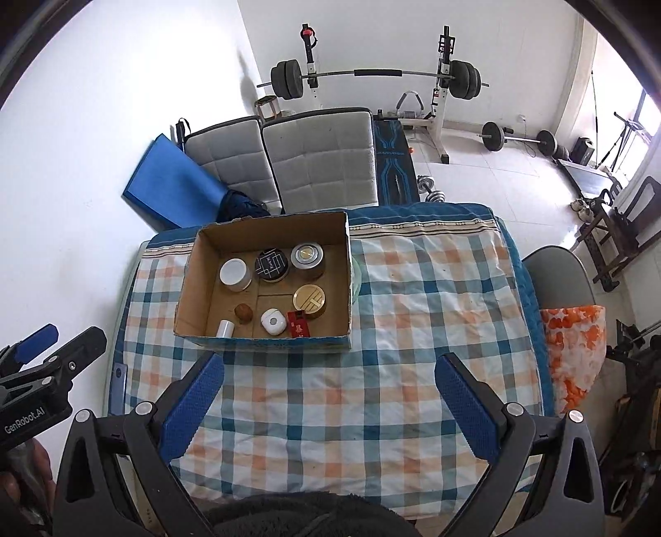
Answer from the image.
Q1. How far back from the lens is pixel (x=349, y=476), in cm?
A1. 34.5

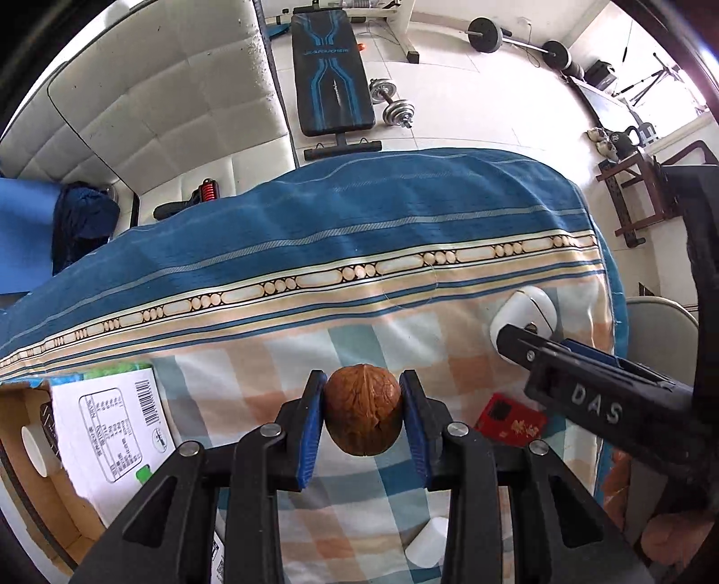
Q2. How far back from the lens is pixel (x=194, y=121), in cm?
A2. 36.6

